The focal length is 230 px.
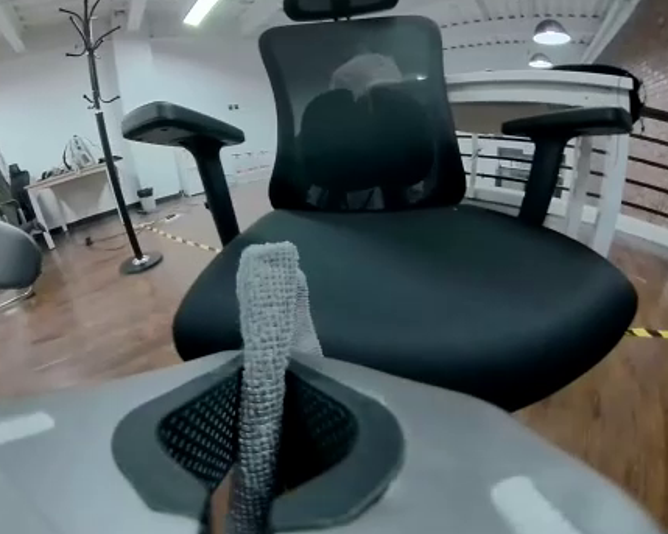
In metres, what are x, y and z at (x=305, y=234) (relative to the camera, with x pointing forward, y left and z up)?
(0.346, 0.041, 0.048)

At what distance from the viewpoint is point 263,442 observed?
0.275ft

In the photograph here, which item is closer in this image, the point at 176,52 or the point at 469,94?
the point at 469,94

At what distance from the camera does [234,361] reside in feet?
0.289

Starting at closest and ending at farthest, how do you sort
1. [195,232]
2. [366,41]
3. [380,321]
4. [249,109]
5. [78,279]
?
1. [380,321]
2. [366,41]
3. [78,279]
4. [195,232]
5. [249,109]

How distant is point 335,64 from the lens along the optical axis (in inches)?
19.34

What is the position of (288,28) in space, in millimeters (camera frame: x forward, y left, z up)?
(474, 85, 685)

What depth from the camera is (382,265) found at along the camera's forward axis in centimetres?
26.2

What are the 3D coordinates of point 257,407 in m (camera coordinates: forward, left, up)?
(0.078, 0.025, -0.052)

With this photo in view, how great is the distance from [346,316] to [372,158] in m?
0.461

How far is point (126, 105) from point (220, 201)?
348.0 centimetres

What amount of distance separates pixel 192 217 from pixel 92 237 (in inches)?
45.53

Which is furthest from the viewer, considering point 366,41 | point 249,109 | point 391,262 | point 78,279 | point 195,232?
point 249,109

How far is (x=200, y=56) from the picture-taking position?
93.64 inches

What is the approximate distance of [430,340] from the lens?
170mm

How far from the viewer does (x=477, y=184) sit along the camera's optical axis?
216.3 cm

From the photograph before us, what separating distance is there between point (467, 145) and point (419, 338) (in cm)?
259.1

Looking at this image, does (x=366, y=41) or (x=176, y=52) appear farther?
(x=176, y=52)

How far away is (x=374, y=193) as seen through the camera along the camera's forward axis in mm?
566

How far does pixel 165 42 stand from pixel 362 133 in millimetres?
4002

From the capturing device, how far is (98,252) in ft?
4.281

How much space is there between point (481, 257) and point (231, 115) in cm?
423.4

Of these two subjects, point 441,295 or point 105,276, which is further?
point 105,276
